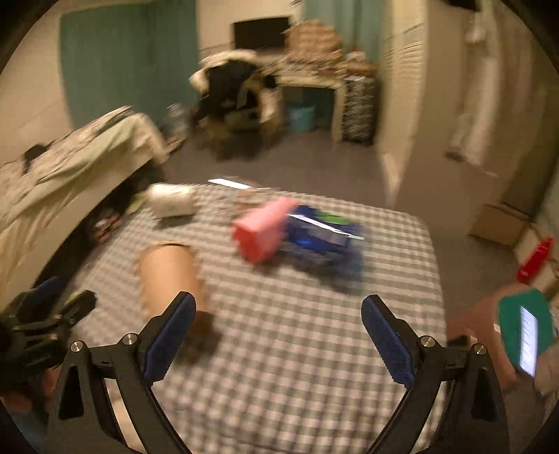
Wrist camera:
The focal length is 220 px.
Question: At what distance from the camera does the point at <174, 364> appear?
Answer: ~19.7 centimetres

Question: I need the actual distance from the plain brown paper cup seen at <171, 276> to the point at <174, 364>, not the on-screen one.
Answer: ~10.9 centimetres

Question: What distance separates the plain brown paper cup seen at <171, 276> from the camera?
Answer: ~20.3 centimetres

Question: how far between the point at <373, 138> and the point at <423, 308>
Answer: ~217.9 centimetres

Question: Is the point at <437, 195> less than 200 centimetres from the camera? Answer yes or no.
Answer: Yes

